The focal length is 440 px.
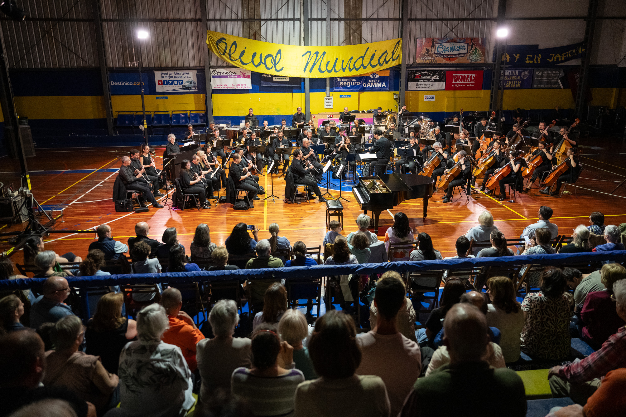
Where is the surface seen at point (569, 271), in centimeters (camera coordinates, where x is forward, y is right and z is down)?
(475, 280, 68)

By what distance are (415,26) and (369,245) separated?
19.2 m

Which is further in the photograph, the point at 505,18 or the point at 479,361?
the point at 505,18

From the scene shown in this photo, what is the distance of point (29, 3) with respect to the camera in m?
19.7

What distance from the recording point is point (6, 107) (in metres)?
17.7

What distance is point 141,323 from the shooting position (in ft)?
9.34

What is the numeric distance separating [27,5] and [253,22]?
10127 millimetres

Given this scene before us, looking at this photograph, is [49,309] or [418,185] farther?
[418,185]

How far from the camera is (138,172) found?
37.3 ft

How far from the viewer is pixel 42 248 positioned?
5684 millimetres

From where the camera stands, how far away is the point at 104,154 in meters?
19.3

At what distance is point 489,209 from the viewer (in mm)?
10766

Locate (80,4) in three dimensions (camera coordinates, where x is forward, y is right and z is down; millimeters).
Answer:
(20156, -10751, -9438)

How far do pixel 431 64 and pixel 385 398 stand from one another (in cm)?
2268

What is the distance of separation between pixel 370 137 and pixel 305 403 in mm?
15167

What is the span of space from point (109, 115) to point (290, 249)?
18.8 metres

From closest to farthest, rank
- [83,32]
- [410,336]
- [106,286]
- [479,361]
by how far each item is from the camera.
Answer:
[479,361] → [410,336] → [106,286] → [83,32]

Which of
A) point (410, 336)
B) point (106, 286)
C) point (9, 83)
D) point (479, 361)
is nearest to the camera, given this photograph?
point (479, 361)

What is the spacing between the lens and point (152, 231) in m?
9.48

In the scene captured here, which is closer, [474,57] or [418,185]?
[418,185]

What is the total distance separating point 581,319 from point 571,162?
27.7 ft

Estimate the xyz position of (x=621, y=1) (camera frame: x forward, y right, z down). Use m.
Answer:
(21.80, 15.45, -10.34)

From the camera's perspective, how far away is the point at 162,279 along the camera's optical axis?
3.92 metres
